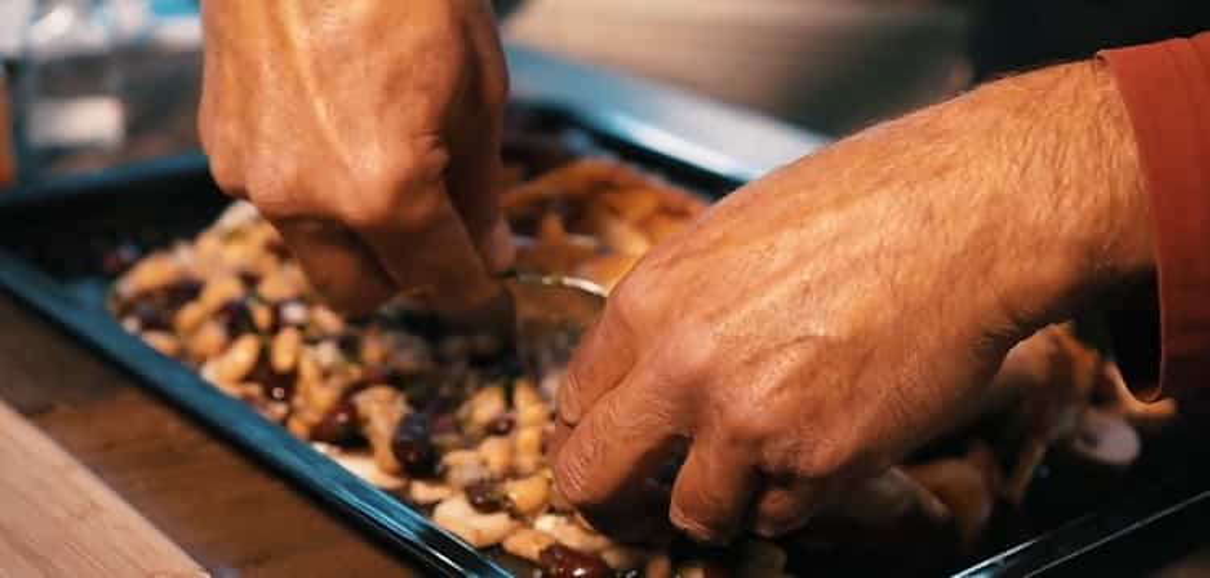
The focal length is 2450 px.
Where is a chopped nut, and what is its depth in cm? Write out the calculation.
Location: (473, 522)
Opposite edges: (433, 510), (512, 531)
Size in the image = √((512 - 433)² + (531 - 510)²) = 82 px
Actual size ≈ 2.2 cm
Distance from the camera = focal length · actual size / size in the image = 2450 · 2.2 / 82 = 65.7 cm
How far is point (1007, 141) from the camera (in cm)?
56.2
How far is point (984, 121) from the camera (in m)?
0.567
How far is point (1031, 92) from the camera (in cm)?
57.5
